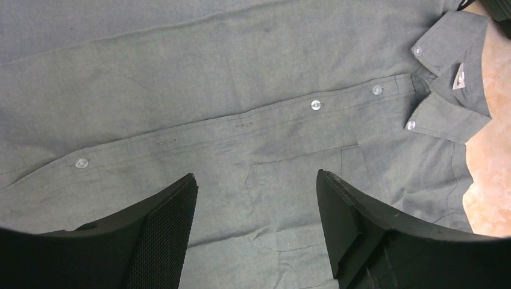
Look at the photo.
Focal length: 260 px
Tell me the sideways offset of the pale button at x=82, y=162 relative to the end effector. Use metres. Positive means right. -0.191
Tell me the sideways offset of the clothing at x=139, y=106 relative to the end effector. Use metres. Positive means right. -0.132
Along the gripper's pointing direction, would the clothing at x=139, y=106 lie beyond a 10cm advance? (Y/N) Y.
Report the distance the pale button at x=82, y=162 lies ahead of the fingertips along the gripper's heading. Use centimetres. 8.2
